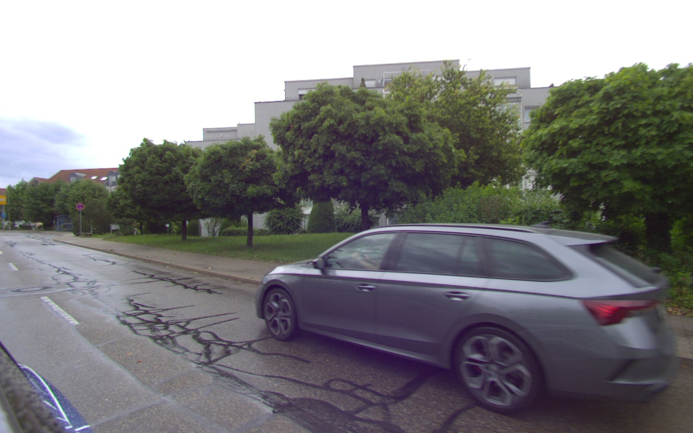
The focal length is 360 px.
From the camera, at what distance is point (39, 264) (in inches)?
538

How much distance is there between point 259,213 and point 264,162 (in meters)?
2.66

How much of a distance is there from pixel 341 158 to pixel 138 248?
624 inches

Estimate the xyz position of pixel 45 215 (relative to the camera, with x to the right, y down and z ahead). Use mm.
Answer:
(-52853, -103, 63273)

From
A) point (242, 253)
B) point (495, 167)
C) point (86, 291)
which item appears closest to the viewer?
point (86, 291)

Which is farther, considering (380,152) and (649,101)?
(380,152)

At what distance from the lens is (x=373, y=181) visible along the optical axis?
9.27 meters

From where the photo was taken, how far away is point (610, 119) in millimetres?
5939

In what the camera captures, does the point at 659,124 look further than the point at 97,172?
No

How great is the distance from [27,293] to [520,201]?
11.2m

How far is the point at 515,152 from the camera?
38.3ft

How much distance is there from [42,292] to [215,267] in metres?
4.71

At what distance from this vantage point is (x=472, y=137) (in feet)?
39.2

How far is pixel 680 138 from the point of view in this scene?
539 centimetres

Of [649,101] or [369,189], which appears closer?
[649,101]

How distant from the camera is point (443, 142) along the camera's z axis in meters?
9.65

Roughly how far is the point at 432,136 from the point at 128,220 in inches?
1324

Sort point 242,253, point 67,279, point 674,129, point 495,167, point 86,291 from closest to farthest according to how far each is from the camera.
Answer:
1. point 674,129
2. point 86,291
3. point 67,279
4. point 495,167
5. point 242,253

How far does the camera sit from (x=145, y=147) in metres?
19.0

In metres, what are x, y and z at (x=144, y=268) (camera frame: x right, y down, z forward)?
(-7.04, 1.74, 12.58)

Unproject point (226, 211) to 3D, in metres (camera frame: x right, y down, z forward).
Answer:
(-5.10, -0.22, 15.40)

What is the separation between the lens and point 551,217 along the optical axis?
815cm

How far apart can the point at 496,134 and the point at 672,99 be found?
690 centimetres
